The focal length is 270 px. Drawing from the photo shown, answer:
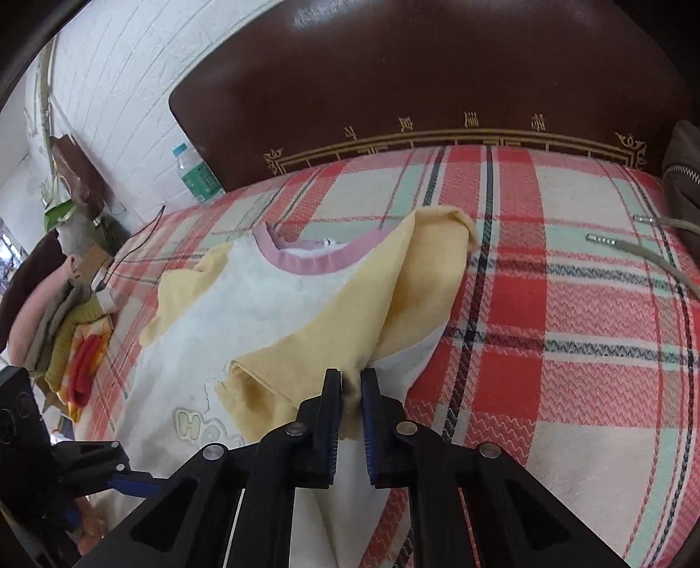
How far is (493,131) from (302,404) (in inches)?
12.22

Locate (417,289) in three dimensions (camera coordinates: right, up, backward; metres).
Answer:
(0.035, 0.009, -0.140)

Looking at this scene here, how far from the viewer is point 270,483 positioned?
0.06m

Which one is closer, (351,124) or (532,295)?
(532,295)

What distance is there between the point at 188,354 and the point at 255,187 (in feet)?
1.00

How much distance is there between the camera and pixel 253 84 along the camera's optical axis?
0.27 m

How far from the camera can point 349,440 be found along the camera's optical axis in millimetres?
122

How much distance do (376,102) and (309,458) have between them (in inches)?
13.23

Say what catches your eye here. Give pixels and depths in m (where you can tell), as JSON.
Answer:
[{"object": "bottle", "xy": [194, 175], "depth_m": 0.437}, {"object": "dark wooden headboard", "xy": [436, 78]}, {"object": "plaid bedcover", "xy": [569, 306], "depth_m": 0.113}]

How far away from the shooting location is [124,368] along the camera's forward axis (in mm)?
268

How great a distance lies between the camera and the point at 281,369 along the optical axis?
0.463 ft

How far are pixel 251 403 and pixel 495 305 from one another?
0.495 feet

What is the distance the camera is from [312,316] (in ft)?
0.58

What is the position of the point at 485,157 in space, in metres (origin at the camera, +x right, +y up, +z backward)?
(0.129, 0.142, -0.207)

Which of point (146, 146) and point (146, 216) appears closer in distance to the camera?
point (146, 146)

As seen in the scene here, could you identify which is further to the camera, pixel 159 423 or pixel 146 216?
pixel 146 216

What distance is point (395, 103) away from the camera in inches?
9.52

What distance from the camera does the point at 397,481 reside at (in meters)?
0.07
